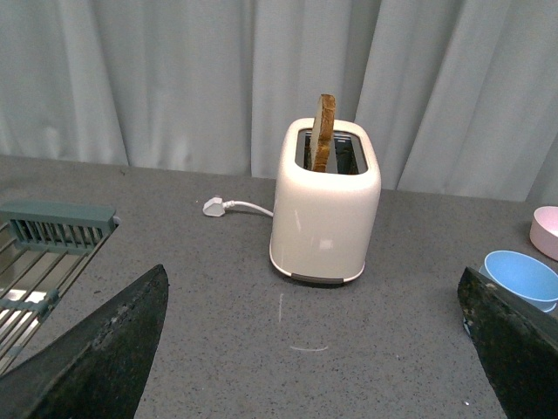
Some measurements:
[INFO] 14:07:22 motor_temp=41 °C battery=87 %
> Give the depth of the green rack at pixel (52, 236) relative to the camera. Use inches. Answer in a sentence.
The green rack at pixel (52, 236) has a depth from the camera of 23.5 inches.
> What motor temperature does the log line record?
The recorded motor temperature is 41 °C.
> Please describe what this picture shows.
A white toaster holding a brown, bread-like slice stands on a dark grey surface before a pale curtain, with a grey-green rack to the left, blue and pink containers to the right, and dark gripper fingers in the foreground.
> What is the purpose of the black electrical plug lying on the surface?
The plug is white, not black.
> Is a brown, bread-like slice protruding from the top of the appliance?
Yes, it is.
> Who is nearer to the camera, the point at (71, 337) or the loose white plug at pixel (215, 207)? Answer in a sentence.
Of the two, the point at (71, 337) and the loose white plug at pixel (215, 207), the one nearest the camera is the point at (71, 337).
